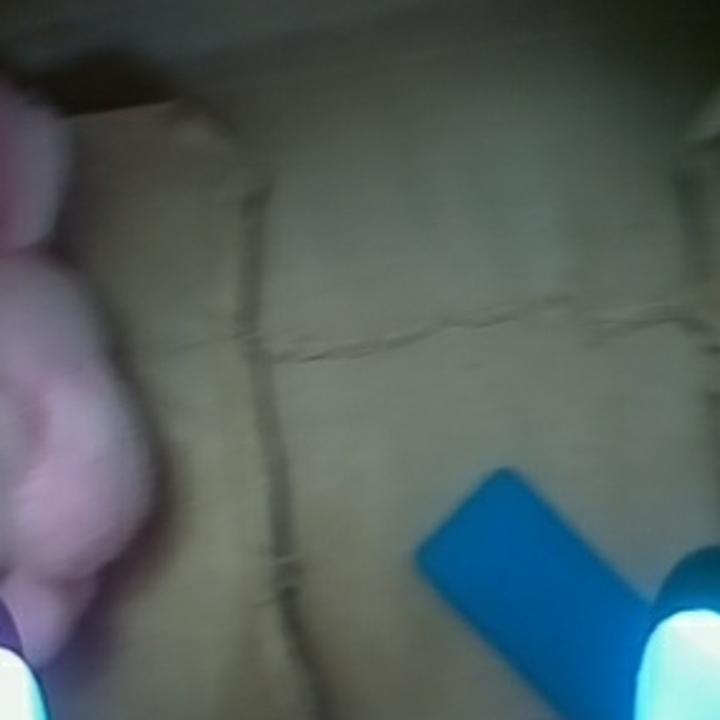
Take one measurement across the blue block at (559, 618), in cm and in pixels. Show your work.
Physical size: about 3.0 cm
Opposite edges: (512, 666), (610, 568)
Size in the image = sqrt((610 - 512)^2 + (666 - 568)^2) = 139 px
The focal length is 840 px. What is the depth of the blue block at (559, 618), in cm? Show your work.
Distance = focal length * physical size / size in the image = 840 * 3.0 / 139 = 18.1 cm
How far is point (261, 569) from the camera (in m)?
0.180
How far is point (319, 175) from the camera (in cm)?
19.0
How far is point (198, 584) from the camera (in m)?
0.181
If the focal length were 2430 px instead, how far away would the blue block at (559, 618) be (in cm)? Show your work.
Distance = focal length * physical size / size in the image = 2430 * 3.0 / 139 = 52.4 cm
